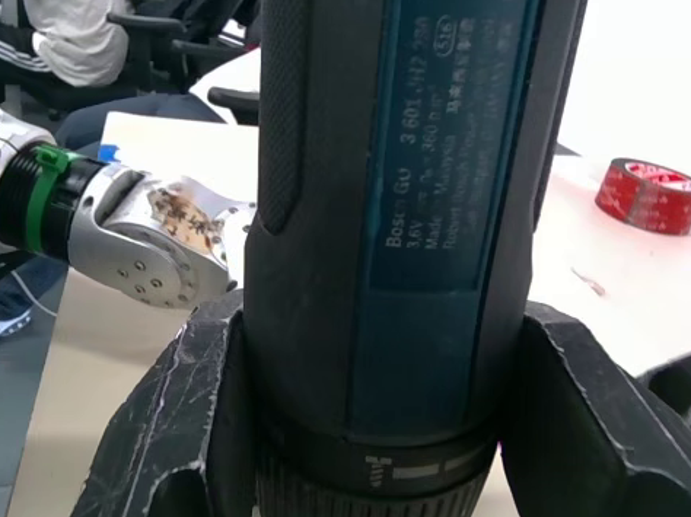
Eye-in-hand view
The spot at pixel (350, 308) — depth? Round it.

6 centimetres

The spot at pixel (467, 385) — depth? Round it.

7 centimetres

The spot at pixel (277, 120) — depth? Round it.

6 centimetres

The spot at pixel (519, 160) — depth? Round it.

6 centimetres

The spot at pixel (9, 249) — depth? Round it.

29 centimetres

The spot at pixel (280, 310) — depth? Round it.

7 centimetres

